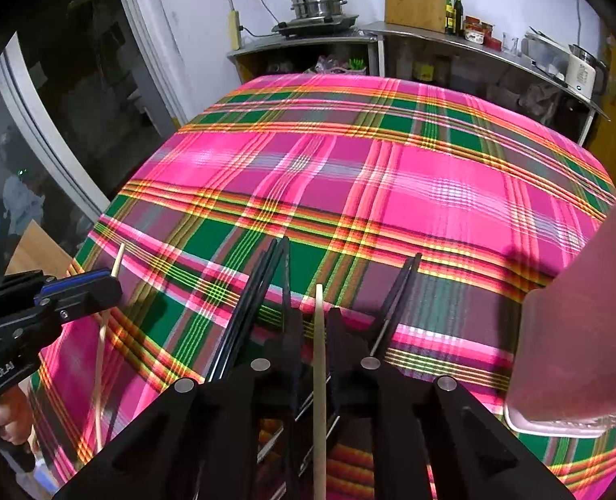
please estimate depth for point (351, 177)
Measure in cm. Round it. approx. 20 cm
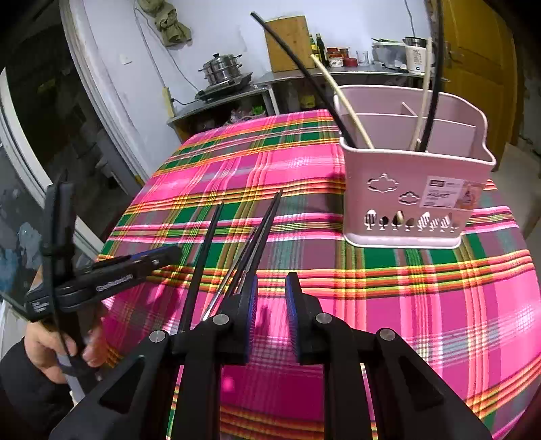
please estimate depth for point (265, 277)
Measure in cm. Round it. approx. 21 cm
